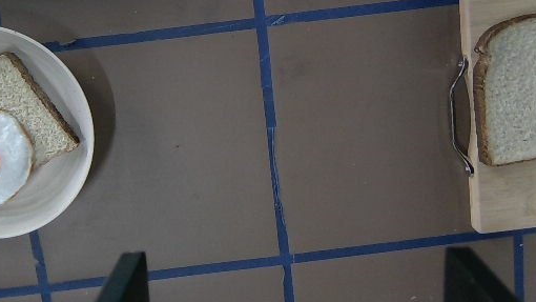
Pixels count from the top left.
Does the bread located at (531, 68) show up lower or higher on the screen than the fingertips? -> higher
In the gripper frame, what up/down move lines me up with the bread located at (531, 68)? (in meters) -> 0.040 meters up
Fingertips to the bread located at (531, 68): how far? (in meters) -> approximately 0.378 meters
